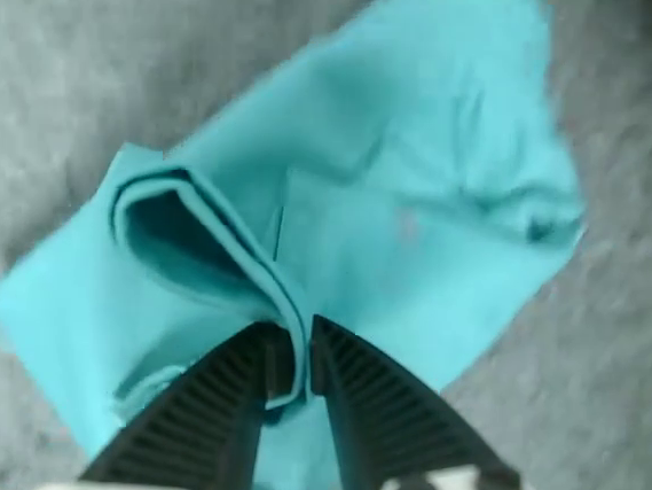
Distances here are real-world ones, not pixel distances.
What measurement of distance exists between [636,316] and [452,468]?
0.161 m

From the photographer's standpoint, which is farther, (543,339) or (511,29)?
(543,339)

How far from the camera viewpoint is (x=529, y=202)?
0.170m

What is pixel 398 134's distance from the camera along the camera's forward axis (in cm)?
17.1

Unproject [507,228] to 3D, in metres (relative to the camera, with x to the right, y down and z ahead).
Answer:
(0.059, -0.005, 0.169)

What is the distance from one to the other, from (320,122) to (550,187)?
79 millimetres

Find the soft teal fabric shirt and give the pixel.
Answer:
(419, 186)

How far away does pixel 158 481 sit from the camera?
0.256 feet

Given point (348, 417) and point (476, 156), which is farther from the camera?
point (476, 156)

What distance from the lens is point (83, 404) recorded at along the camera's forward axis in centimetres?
17.4

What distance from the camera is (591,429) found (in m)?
0.210

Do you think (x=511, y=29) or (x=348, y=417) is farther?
(x=511, y=29)

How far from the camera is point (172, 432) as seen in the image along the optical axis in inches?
3.48

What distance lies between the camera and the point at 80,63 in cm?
18.4

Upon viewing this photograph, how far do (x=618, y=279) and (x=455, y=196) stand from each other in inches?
3.14

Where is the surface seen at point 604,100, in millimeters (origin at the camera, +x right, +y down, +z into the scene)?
(101, -52, 188)

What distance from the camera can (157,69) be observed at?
7.27 inches

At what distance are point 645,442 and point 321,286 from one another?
151mm
